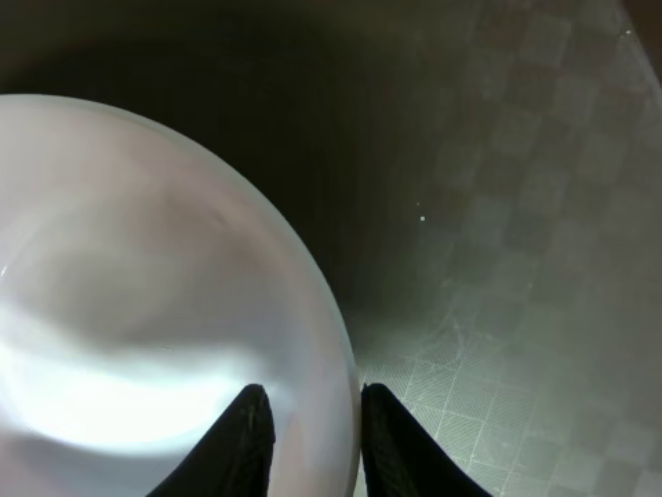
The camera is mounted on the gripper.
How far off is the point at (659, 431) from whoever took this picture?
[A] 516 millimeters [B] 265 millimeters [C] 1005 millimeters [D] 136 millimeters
D
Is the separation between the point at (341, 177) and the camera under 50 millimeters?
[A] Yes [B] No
B
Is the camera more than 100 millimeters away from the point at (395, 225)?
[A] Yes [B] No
A
